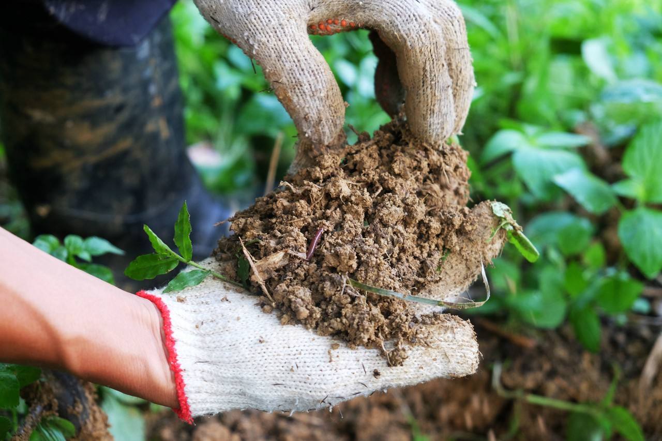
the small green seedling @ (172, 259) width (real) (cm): 5.2
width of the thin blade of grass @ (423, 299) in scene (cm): 0.4
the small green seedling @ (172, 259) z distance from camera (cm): 43.3
